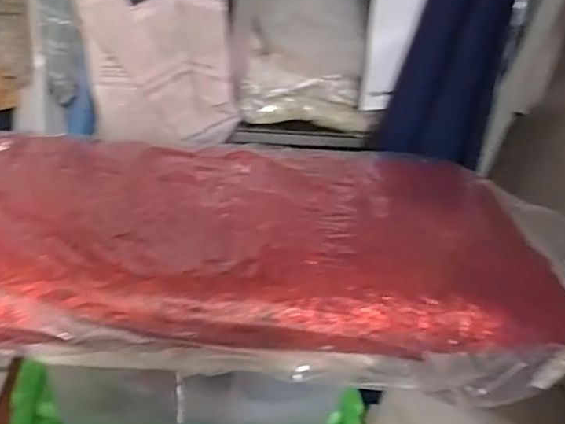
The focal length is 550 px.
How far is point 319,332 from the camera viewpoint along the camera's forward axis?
0.624m

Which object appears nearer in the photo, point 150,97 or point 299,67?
point 150,97

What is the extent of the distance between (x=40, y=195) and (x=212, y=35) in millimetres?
342

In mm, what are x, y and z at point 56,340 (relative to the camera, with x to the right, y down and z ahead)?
(-238, 133, 576)

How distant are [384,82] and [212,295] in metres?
0.501

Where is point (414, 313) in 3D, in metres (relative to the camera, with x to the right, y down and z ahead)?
(0.139, 0.106, 0.641)

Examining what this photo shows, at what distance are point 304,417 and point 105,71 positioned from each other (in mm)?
582

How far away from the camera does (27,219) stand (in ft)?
2.047

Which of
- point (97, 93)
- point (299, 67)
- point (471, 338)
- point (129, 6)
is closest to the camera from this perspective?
point (471, 338)

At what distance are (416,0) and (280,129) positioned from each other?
32.4 cm

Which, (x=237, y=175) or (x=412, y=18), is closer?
(x=237, y=175)

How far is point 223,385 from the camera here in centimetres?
82.6

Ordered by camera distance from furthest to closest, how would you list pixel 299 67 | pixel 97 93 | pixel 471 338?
pixel 299 67 > pixel 97 93 > pixel 471 338

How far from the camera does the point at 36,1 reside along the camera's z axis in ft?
2.597

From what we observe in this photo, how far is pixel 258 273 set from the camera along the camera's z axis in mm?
647

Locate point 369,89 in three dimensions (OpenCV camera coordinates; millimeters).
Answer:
(144, -208, 933)

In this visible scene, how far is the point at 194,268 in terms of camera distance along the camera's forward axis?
2.065ft

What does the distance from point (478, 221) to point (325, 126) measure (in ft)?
1.100

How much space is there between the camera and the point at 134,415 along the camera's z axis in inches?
31.75

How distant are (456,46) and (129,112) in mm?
530

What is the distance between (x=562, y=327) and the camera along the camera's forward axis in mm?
703

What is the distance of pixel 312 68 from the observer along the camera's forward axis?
0.960 metres

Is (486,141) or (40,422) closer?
(40,422)
